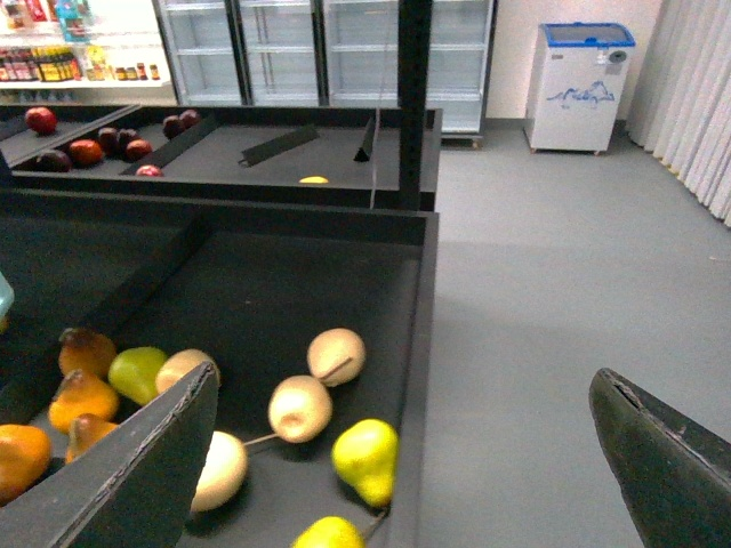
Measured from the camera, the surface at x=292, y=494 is 51 centimeters away.
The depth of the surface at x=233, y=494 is 50 centimeters.
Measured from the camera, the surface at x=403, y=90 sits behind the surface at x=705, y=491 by 78 centimeters.
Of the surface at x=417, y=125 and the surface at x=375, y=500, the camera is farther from the surface at x=417, y=125.
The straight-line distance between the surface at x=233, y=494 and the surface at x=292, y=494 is 6 centimeters.
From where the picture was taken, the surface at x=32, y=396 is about 62 centimeters away.
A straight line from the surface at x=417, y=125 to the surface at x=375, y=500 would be 68 centimeters long.
